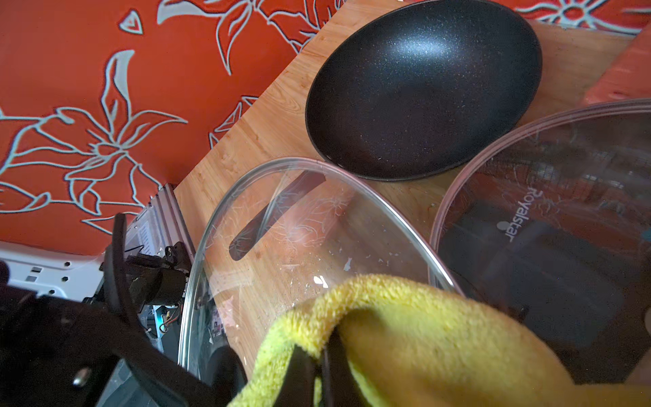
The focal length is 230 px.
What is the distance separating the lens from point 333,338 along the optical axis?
80mm

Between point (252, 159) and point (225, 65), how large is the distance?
0.818 ft

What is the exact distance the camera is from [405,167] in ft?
1.193

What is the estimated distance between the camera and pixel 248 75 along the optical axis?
62.8 cm

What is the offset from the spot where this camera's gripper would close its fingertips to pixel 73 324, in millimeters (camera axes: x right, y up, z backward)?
(-123, -8, -18)

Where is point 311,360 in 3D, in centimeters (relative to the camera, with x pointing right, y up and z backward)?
(-0.2, -4.8, -7.3)

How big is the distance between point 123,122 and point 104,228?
0.955 ft

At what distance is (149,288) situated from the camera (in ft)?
1.283

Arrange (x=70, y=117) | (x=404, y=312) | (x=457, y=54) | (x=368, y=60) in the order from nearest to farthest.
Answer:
(x=404, y=312) < (x=457, y=54) < (x=368, y=60) < (x=70, y=117)

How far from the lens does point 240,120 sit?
621mm

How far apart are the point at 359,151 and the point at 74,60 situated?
0.562 m

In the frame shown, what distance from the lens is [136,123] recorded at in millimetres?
538

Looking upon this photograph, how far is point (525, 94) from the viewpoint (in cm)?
25.9

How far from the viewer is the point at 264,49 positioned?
0.618m

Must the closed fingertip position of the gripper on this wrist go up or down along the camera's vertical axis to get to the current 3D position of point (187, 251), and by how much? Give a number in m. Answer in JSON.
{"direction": "down", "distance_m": 0.059}

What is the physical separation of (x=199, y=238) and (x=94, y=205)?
31.7 centimetres

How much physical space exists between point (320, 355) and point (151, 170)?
71.1cm

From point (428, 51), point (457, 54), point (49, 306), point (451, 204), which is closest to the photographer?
point (49, 306)

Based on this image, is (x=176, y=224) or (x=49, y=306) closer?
(x=49, y=306)

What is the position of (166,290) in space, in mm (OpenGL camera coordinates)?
(-280, -158, -419)

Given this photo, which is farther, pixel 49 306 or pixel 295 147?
pixel 295 147

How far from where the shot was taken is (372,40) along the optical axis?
16.46 inches

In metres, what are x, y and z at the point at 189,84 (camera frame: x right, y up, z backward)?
(-0.318, 0.261, -0.559)

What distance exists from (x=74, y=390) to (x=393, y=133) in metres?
0.424

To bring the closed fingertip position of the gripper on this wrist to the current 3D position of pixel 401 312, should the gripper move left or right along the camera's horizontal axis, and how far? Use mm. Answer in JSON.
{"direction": "right", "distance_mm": 32}

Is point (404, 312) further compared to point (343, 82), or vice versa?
point (343, 82)

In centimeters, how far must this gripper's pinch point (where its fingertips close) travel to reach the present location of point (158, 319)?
52.7
